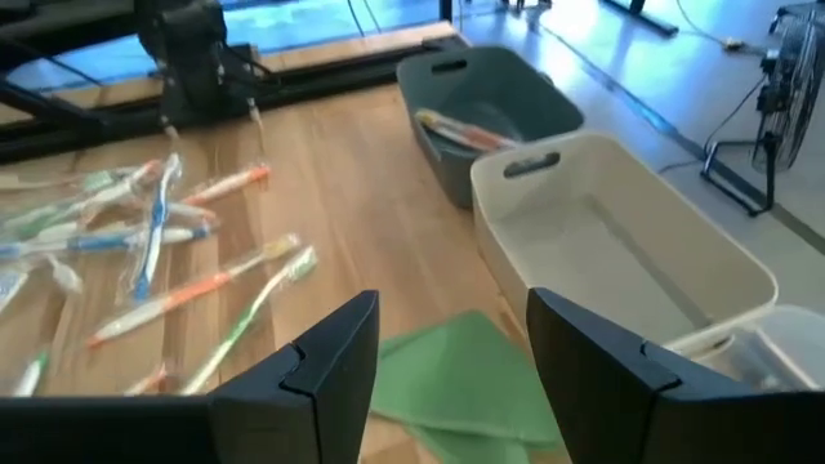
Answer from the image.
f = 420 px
The distance from the fingertips to the green cloth at (456, 388) is 20 centimetres.
In the tool frame, the toothbrush at (164, 303) is offset from the fingertips by 23 centimetres left, 13 centimetres down and 21 centimetres forward.
The side of the gripper that the white bin at (591, 232) is on is the right.
The along-axis distance from the fingertips to the white bin at (591, 232) works out to 27 centimetres.
